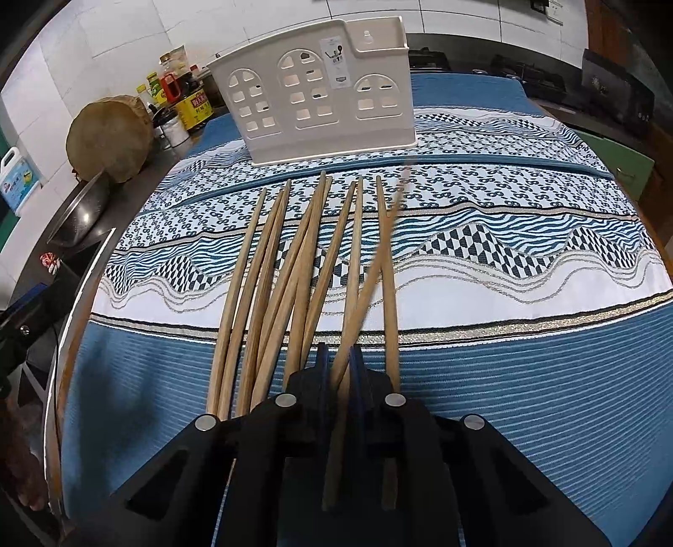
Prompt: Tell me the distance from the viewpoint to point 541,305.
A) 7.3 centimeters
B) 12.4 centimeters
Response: B

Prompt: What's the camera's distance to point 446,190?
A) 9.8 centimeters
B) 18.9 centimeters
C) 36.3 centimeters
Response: B

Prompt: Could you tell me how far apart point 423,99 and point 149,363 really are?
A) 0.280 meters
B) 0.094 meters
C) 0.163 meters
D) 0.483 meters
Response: D

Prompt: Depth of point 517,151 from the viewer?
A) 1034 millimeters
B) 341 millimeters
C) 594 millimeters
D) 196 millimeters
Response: D

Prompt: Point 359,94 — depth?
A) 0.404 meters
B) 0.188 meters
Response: B

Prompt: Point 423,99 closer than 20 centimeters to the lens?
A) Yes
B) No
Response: B

